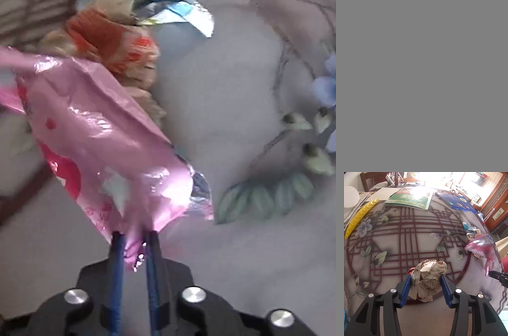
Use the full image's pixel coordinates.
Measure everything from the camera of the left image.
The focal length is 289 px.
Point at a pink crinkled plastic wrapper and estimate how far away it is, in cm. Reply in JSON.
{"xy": [90, 137], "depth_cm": 11.4}
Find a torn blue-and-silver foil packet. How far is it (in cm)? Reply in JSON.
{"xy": [179, 7], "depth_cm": 16.5}
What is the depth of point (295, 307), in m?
0.124
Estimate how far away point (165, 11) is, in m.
0.166
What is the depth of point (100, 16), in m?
0.142
